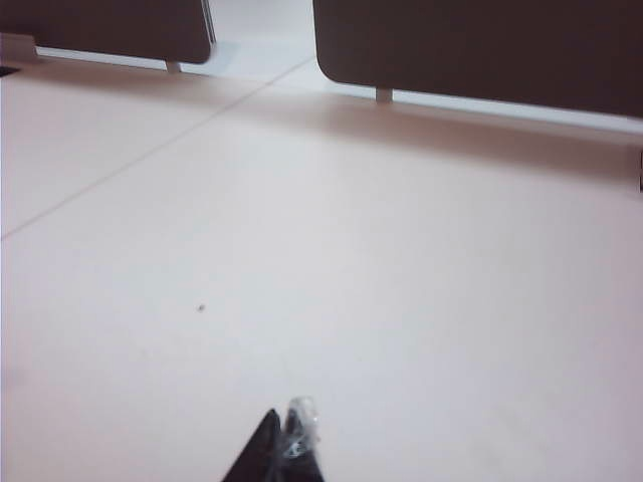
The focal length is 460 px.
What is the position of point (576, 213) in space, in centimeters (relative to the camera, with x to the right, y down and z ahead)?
(22.5, -2.4, 41.6)

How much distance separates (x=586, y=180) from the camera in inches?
18.06

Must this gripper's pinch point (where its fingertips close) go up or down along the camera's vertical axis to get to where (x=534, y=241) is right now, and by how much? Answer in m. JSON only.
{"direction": "up", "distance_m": 0.036}

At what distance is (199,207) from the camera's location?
0.46 m

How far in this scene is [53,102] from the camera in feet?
2.36

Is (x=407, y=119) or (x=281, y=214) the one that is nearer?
(x=281, y=214)

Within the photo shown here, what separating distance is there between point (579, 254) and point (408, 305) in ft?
0.50

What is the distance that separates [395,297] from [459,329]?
5.2 centimetres

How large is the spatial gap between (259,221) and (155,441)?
0.22 metres

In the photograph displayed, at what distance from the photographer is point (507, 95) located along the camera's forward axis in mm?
562

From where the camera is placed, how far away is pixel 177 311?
0.34 m

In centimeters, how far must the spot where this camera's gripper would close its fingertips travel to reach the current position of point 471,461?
18.7

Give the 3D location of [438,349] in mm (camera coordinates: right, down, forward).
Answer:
(73, 73, 301)

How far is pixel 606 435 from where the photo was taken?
0.25 metres

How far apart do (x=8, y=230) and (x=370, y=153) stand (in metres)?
0.38

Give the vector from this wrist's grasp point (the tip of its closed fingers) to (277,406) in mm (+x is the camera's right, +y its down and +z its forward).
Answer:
(-21, 63, 179)

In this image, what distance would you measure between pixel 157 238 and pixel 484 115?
0.43m

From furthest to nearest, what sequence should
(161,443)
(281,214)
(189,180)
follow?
(189,180), (281,214), (161,443)

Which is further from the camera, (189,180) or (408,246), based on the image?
(189,180)

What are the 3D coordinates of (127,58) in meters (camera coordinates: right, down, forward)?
(-0.386, -0.349, 0.885)

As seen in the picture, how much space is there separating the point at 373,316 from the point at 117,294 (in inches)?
7.93

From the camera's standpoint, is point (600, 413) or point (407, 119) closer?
point (600, 413)

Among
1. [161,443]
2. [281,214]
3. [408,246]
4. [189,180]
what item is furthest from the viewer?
[189,180]

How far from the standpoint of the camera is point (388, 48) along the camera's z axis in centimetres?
59.5

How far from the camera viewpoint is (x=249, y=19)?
1.11 m

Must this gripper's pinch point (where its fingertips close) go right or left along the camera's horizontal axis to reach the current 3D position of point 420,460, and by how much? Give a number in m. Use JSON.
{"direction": "right", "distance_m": 0.058}

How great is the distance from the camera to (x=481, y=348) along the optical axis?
30.0cm
